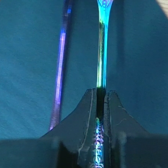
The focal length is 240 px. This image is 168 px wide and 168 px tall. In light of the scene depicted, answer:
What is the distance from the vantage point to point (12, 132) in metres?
0.208

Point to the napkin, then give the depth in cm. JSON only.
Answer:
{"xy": [160, 81], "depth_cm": 15.8}

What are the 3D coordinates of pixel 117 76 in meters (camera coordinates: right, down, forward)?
(0.023, -0.006, 0.166)

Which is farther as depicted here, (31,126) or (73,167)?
(31,126)

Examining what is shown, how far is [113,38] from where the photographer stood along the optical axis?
159 millimetres

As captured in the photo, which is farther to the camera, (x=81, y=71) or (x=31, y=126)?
(x=31, y=126)

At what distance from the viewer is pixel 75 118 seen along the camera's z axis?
0.104m

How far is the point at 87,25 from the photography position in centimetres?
16.3

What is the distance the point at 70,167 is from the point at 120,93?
126 mm

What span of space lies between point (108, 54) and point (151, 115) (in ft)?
0.171

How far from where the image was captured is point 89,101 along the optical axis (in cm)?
12.7

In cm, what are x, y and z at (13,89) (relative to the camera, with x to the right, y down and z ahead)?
(-5.6, 0.4, 19.6)

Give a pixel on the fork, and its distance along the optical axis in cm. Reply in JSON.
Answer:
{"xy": [60, 64], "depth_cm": 17.7}

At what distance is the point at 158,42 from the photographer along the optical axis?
15.2 cm

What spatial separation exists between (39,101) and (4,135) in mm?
49

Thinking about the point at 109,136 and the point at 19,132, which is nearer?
the point at 109,136

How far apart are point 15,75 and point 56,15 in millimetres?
59

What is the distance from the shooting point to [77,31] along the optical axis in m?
0.166

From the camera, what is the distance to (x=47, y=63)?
18.0 cm
